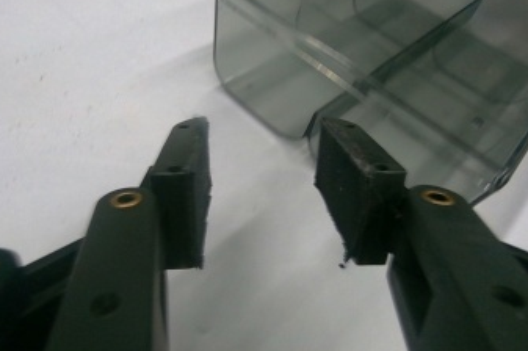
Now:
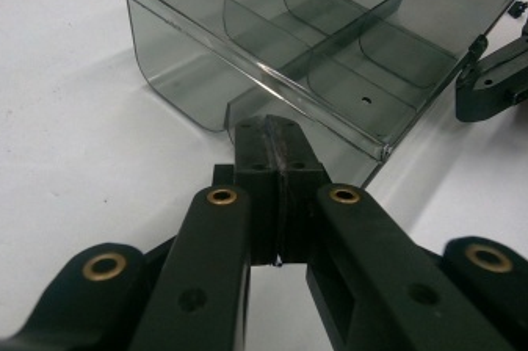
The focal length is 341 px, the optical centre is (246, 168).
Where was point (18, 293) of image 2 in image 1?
hidden
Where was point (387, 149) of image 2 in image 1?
[505, 174]
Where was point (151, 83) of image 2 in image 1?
[226, 85]
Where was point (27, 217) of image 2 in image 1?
hidden
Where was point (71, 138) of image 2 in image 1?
[149, 137]
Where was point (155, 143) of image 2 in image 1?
[232, 147]
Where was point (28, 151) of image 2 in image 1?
[110, 148]
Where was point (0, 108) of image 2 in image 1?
[81, 103]
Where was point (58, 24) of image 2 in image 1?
[131, 19]
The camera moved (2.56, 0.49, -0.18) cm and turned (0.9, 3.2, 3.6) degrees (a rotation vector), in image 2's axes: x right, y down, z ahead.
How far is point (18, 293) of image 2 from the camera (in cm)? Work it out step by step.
Same point in image 1: hidden, so can't triangulate
Estimated depth ≈ 10.9 cm
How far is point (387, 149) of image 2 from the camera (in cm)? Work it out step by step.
Same point in image 1: (505, 174)
Lens distortion: small
Without the rotation = (505, 174) rotated by (-0.9, -3.2, -3.6) degrees = (476, 164)
Disparity in x = 476 - 387 = 89 px
Pixels from centre = 476 - 246 = 230 px
Depth = (focal length * move right - pixels from centre * move ahead) / disparity = (341 * 2.56 - 230 * (-0.18)) / 89 = (872.96 - (-41.4)) / 89 = 914.36 / 89 = 10.3 cm
